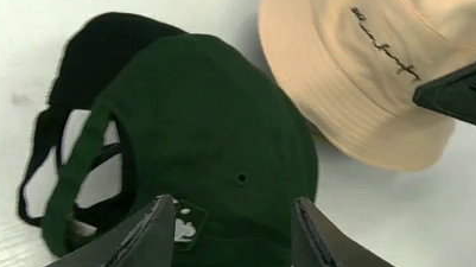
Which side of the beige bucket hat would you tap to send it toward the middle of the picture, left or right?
right

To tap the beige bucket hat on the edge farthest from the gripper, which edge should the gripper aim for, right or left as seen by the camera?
right

